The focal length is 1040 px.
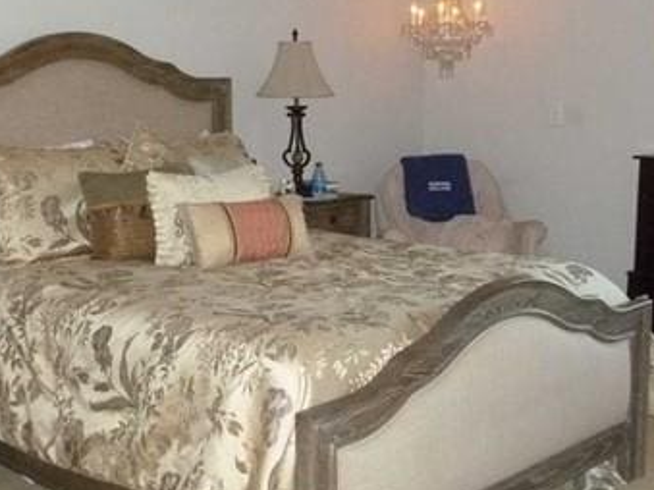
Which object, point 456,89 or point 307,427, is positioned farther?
point 456,89

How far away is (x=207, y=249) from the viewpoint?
3.62m

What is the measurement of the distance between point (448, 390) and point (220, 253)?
1.14m

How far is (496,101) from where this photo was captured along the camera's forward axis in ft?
19.8

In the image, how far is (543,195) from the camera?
19.3 feet

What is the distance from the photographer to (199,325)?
2825mm

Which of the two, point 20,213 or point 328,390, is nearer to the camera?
point 328,390

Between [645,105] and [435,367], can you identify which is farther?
[645,105]

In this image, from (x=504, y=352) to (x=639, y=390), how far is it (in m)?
0.93

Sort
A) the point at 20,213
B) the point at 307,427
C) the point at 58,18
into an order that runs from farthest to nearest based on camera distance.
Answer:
the point at 58,18
the point at 20,213
the point at 307,427

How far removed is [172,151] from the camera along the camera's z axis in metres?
4.24

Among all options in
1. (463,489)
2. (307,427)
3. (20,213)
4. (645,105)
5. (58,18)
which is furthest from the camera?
(645,105)

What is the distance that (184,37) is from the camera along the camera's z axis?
500 cm

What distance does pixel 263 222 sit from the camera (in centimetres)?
377

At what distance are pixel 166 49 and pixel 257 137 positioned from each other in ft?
2.37

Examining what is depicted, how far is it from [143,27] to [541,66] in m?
2.26

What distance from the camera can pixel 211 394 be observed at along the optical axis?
2.65 meters

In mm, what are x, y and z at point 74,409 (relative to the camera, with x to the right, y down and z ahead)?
(-765, 499, 3116)

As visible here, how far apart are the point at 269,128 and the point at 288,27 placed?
1.77 ft

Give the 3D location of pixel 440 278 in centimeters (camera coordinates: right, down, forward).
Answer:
(38, 11, 345)

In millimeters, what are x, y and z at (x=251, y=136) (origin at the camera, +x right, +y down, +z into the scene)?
(-390, -564, 5368)

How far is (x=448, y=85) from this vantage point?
6247mm

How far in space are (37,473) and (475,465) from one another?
1427 mm
